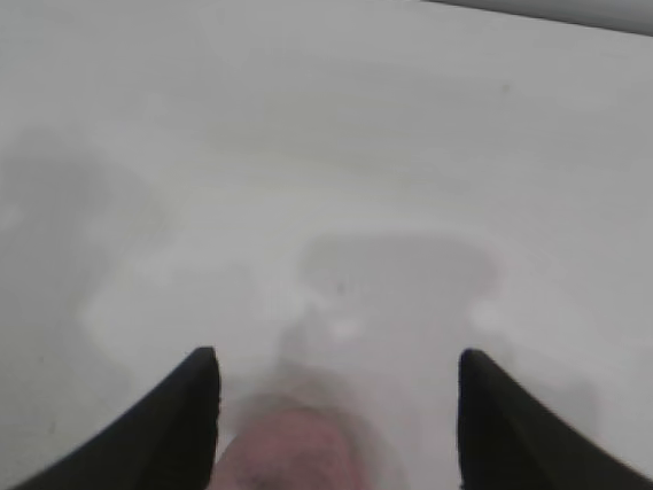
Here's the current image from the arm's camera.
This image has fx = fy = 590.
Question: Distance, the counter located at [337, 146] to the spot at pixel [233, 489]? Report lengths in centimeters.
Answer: About 14.2 cm

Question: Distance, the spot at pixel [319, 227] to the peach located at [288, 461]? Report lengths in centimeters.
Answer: About 9.4 cm

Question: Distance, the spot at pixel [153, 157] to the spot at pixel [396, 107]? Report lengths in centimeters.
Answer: About 11.1 cm

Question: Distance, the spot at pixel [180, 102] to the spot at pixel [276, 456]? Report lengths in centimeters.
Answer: About 15.8 cm

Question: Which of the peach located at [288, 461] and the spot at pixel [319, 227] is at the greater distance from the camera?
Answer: The spot at pixel [319, 227]

